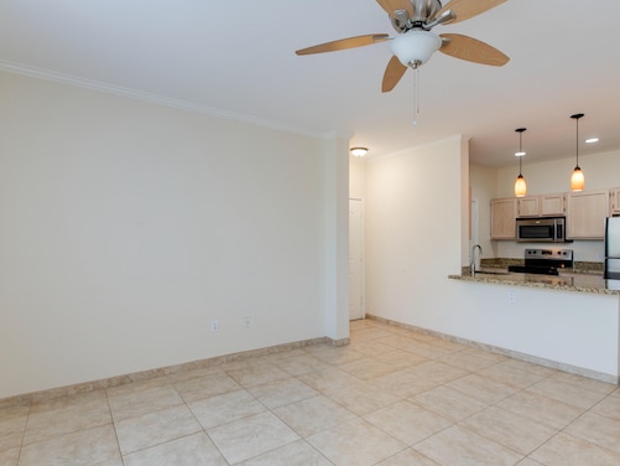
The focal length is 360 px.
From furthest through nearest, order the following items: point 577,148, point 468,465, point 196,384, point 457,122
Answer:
point 577,148
point 457,122
point 196,384
point 468,465

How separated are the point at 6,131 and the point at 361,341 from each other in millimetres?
4306

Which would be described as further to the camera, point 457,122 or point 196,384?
point 457,122

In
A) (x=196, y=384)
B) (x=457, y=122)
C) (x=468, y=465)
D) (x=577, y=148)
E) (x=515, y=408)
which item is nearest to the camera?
(x=468, y=465)

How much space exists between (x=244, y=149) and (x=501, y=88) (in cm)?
278

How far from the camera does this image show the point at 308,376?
12.1 ft

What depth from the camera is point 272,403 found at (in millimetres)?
3089

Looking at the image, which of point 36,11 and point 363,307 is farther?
point 363,307

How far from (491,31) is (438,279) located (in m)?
3.39

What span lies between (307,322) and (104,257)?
2.45 meters

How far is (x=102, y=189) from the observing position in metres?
3.54

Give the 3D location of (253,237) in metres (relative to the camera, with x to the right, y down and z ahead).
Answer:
(-0.66, 0.06, 4.35)

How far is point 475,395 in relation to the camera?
310cm

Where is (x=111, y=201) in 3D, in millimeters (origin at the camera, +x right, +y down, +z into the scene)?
(-1855, -292, 3578)

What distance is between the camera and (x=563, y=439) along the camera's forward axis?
2.37m

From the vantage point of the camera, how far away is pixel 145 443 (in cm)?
255

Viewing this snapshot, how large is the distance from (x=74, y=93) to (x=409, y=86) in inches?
118

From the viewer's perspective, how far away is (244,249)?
429cm

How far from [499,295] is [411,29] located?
3543 mm

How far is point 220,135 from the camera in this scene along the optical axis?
4186mm

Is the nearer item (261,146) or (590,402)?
(590,402)

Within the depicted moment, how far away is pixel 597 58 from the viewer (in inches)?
105

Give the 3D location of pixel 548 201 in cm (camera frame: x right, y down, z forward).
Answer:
(402, -53, 579)
